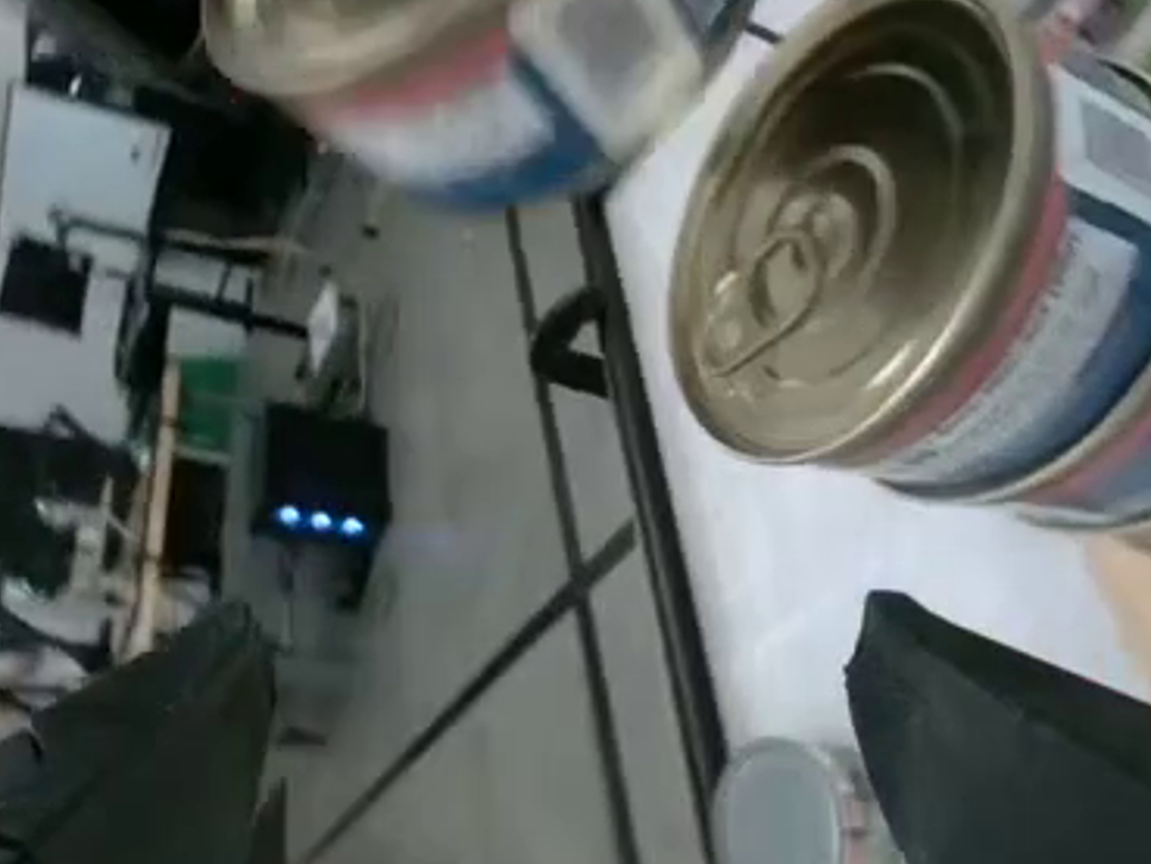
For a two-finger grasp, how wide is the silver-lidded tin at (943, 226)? 88 mm
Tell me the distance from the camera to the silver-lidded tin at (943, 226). 155 mm
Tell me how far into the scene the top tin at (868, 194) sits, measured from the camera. 172 mm
